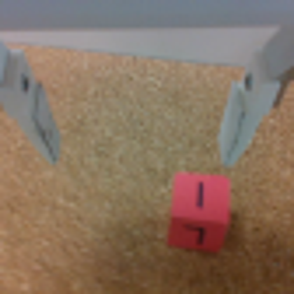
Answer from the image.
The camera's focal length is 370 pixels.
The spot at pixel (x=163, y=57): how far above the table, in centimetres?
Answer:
0.0 centimetres
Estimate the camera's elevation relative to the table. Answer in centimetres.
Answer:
22.2 centimetres
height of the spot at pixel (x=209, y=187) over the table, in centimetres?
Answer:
3.5 centimetres
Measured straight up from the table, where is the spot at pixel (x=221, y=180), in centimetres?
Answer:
3.5 centimetres
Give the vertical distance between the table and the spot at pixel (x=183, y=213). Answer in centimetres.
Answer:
3.4 centimetres
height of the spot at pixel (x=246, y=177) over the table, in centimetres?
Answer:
0.0 centimetres
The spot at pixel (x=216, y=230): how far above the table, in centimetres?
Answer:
2.7 centimetres
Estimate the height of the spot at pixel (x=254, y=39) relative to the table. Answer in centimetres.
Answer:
3.0 centimetres
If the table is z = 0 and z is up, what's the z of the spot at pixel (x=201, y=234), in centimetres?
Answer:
1.8 centimetres
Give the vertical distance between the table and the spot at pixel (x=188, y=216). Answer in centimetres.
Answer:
3.4 centimetres
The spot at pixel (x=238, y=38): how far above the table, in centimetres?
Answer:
2.9 centimetres
